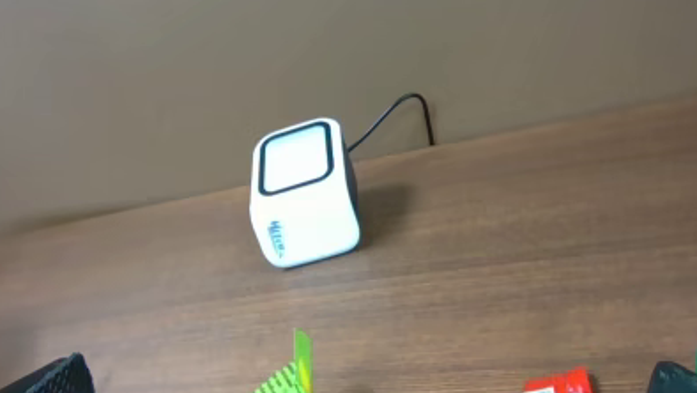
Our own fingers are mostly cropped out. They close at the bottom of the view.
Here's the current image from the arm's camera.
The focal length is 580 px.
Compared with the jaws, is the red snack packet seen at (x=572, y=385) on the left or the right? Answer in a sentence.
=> The answer is right.
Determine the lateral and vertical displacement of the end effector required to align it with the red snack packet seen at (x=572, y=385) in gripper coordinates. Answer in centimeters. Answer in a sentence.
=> Shift 10.5 cm to the right and 15.1 cm down.
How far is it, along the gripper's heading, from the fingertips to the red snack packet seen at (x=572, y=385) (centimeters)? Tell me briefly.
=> Roughly 15.5 cm.
